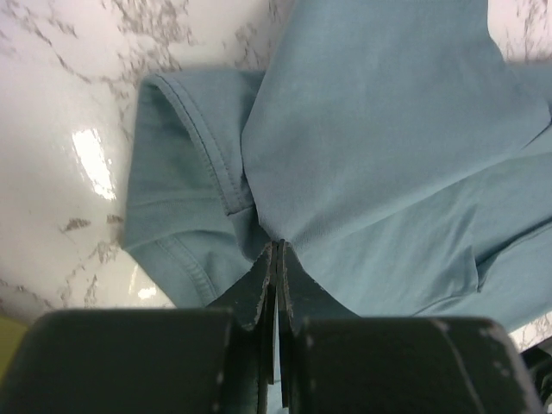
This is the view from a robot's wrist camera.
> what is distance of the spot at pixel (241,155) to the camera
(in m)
Its depth is about 0.173 meters.
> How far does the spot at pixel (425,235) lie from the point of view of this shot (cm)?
Looks like 27.9 centimeters.
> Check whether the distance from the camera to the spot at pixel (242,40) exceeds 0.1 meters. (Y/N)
Y
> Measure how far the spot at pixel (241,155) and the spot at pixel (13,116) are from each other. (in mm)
Around 112 millimeters, point to point.
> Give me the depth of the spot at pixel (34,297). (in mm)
194 millimeters.
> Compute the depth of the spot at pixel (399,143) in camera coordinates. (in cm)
Estimated at 21.0 centimeters.
